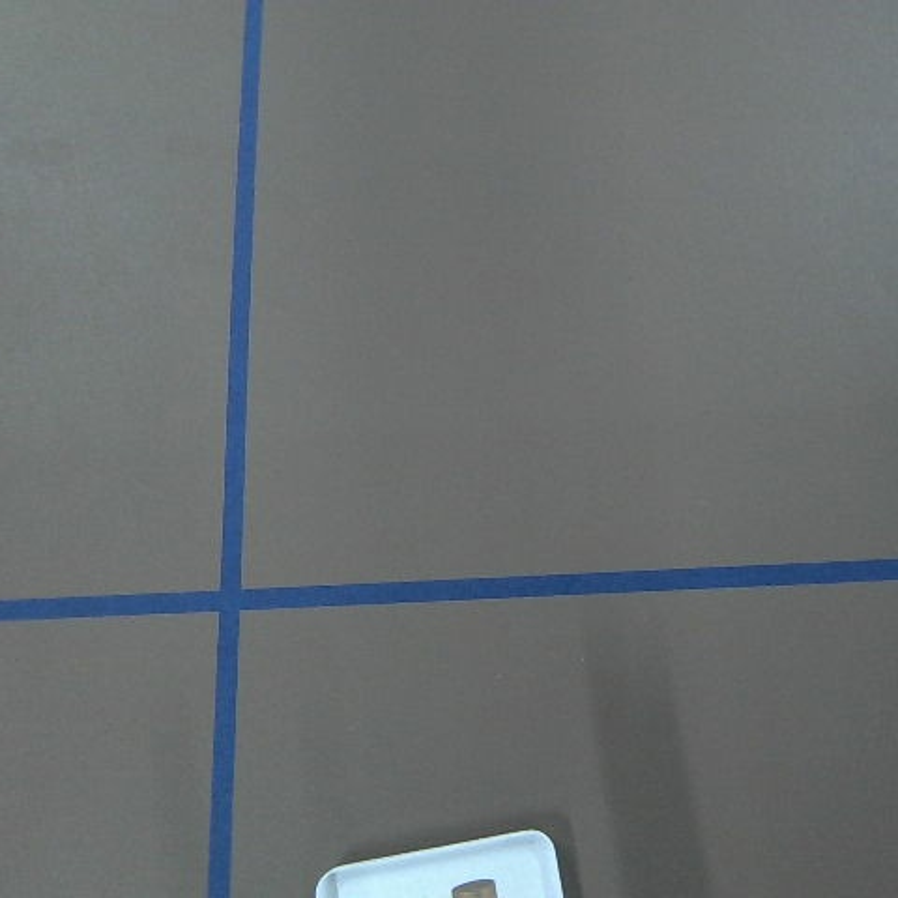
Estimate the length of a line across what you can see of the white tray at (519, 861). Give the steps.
Actual size ≈ 9.3 cm
Edges: (345, 864), (556, 864)
Size in pixels = 556 - 345 = 211 px
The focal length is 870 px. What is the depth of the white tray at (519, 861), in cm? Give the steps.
Depth = focal length × actual size / size in pixels = 870 × 9.3 / 211 = 38.3 cm
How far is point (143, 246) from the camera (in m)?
0.466
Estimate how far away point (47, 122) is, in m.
0.488
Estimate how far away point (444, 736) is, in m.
0.398
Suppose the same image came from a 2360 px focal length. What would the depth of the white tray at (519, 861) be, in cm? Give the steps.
Depth = focal length × actual size / size in pixels = 2360 × 9.3 / 211 = 104.0 cm
